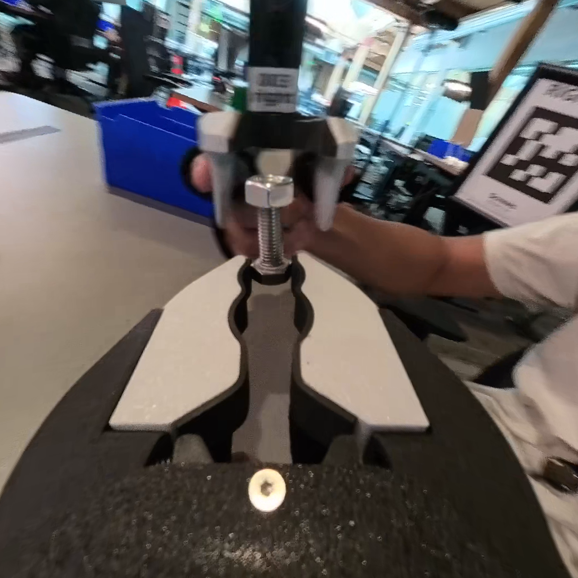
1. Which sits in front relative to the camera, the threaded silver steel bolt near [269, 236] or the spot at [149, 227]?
The threaded silver steel bolt near [269, 236] sits closer.
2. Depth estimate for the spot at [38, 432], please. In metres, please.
Its depth is about 0.059 metres.
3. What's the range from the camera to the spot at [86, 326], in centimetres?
Around 22.8 centimetres.
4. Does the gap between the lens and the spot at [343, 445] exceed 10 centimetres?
No
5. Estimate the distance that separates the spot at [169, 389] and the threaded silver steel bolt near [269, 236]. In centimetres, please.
It's about 6.5 centimetres.
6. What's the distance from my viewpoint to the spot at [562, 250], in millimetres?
The camera is 367 millimetres from the spot at [562, 250].
